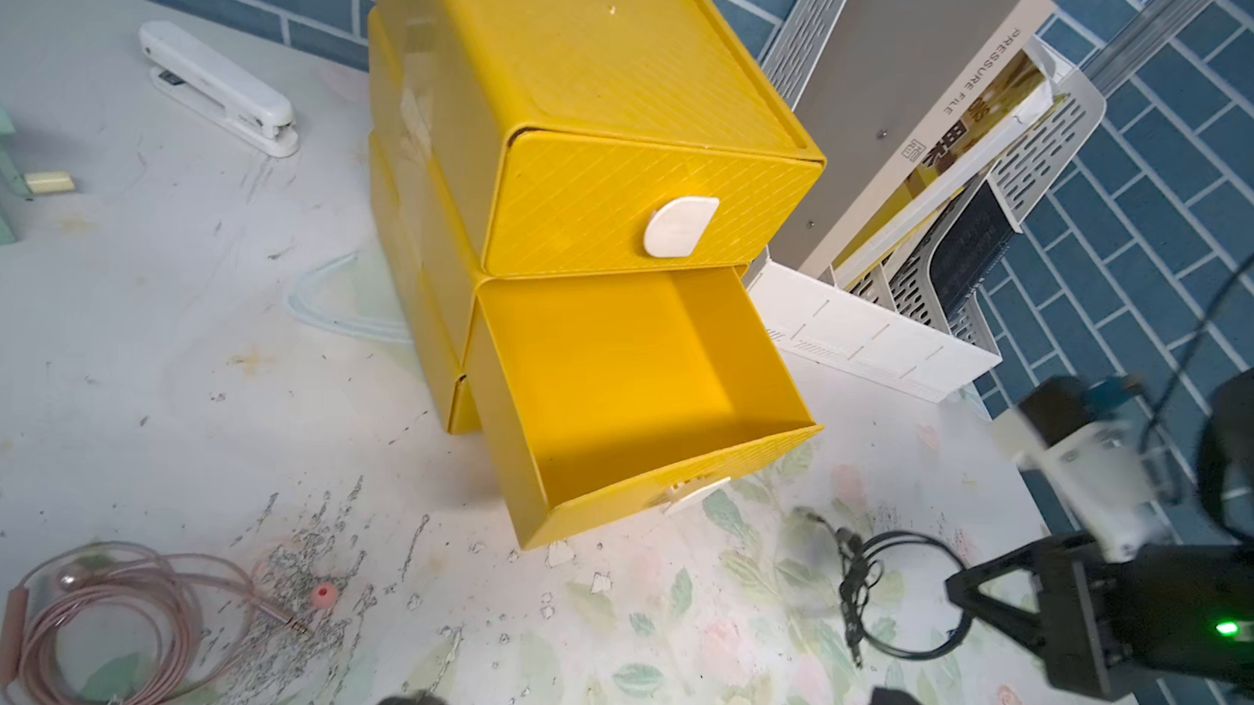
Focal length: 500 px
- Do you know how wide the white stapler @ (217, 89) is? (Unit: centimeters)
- 4.6 cm
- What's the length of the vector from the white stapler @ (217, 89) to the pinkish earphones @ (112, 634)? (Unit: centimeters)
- 35.4 cm
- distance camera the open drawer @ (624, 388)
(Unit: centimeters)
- 32.3 cm
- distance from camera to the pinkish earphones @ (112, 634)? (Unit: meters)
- 0.236 m
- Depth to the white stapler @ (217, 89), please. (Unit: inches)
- 14.6 in
